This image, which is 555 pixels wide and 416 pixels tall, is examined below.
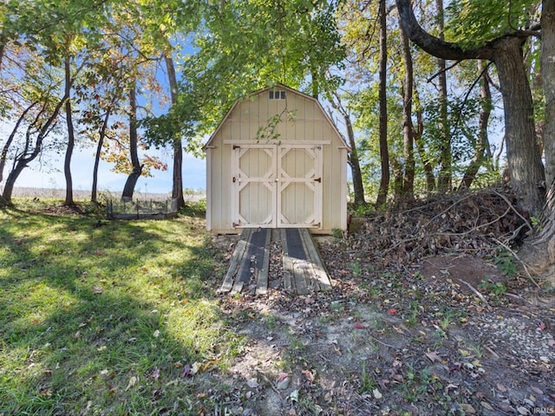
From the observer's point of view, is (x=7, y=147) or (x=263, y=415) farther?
(x=7, y=147)

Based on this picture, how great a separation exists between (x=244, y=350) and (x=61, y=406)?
1307 millimetres

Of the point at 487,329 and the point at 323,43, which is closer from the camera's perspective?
the point at 487,329

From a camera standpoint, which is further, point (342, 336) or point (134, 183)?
point (134, 183)

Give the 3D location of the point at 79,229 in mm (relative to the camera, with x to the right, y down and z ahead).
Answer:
(-4947, 530, 6523)

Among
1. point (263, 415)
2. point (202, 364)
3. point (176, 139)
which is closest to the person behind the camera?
point (263, 415)

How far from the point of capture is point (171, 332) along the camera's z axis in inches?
101

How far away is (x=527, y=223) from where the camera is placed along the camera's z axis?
3.70m

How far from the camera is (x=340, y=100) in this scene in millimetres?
13047

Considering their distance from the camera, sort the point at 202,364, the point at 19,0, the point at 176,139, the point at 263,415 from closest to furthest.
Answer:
the point at 263,415, the point at 202,364, the point at 19,0, the point at 176,139

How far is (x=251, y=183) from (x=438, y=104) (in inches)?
212

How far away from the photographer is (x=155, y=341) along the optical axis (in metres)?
2.41

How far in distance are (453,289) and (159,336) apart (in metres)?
3.43

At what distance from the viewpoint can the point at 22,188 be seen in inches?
466

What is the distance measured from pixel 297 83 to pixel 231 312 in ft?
33.4

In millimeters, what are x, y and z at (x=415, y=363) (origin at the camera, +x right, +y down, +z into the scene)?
(1115, 1254, 2105)

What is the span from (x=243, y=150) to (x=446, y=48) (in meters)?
4.28

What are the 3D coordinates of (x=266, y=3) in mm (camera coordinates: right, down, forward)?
(-240, -4516, 5777)

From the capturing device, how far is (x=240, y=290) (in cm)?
354

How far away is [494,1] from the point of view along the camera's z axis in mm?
3980

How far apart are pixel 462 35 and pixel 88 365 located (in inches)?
270

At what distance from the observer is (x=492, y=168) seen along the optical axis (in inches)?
231

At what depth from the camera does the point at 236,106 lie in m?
6.07
